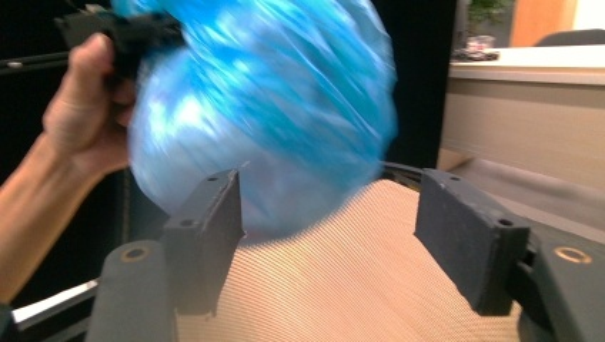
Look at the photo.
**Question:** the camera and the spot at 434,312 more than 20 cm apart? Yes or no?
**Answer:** yes

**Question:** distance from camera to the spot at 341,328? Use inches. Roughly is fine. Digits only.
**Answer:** 17

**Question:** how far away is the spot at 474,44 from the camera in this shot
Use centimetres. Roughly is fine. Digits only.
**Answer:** 175

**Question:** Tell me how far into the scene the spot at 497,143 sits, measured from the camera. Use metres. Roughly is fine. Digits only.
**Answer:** 1.56

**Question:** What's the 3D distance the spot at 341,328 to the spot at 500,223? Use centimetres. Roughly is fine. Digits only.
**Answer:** 41

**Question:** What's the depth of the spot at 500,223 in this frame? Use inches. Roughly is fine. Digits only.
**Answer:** 3

